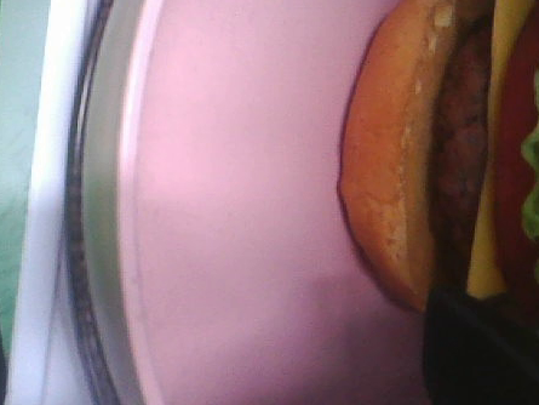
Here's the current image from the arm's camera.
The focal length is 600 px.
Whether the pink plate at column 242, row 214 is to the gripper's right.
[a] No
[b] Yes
b
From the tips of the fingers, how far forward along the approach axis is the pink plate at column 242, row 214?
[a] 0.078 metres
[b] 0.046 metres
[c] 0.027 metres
b
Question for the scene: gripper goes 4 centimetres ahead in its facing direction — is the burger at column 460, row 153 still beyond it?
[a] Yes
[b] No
a
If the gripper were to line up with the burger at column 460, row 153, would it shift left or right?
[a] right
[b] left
a
